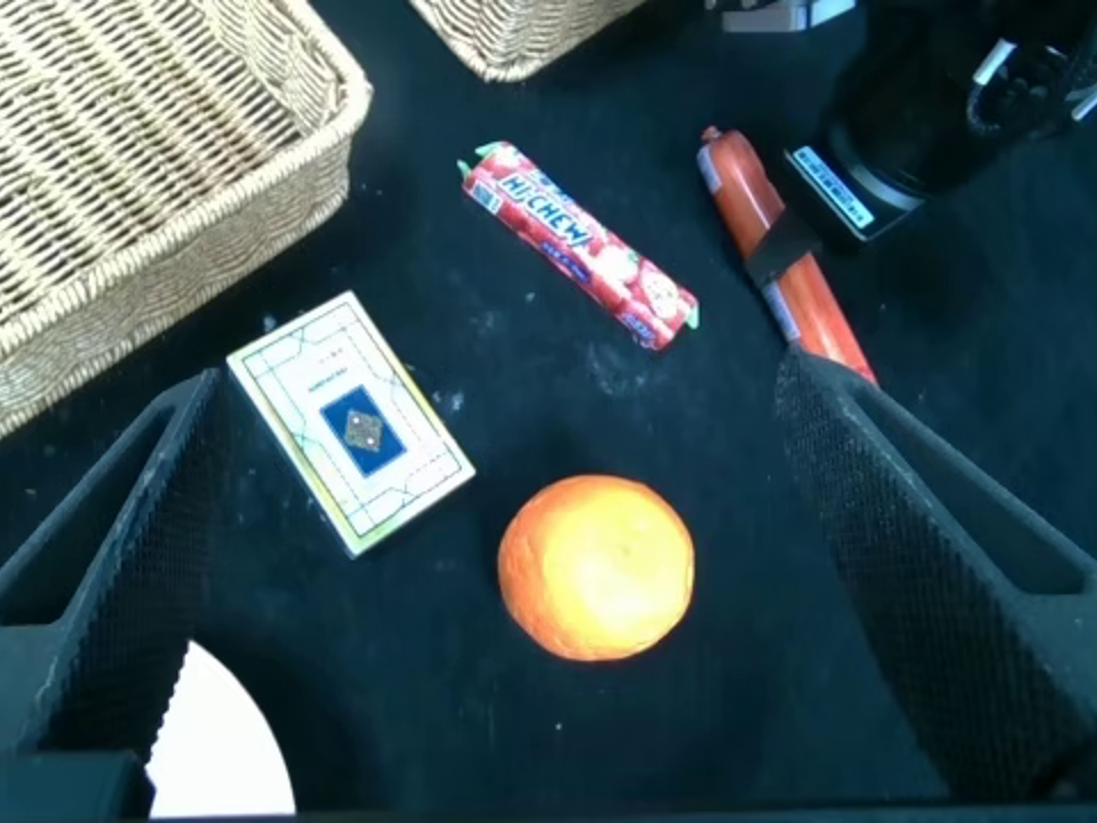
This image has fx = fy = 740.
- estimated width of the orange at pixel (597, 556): 7.1 cm
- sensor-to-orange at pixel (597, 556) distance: 25.4 cm
